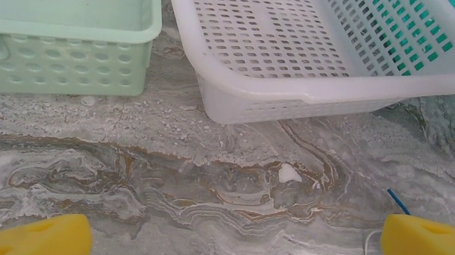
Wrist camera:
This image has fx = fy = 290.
Would you say the white basket located at (290, 24) is left or right of the gripper?
1. right
2. left
1.
Would you say the light green basket located at (75, 7) is left or right of the gripper?
1. left
2. right
1.
How far in the gripper's pointing direction does the white basket located at (290, 24) lie beyond the fingertips?
1. 0.303 metres
2. 0.191 metres
3. 0.480 metres
1.
